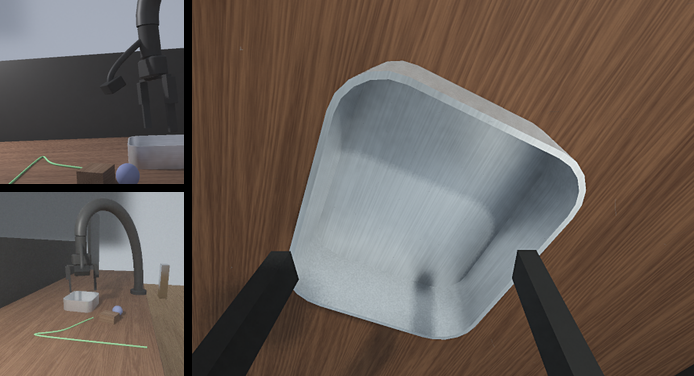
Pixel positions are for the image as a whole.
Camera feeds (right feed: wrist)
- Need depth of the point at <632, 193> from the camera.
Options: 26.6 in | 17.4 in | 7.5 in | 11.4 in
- 7.5 in
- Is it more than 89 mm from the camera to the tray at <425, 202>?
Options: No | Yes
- Yes
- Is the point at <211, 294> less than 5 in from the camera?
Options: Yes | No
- No
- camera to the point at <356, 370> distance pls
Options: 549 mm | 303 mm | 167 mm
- 303 mm
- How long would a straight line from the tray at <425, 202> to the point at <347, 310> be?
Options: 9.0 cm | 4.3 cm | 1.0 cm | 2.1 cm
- 9.0 cm
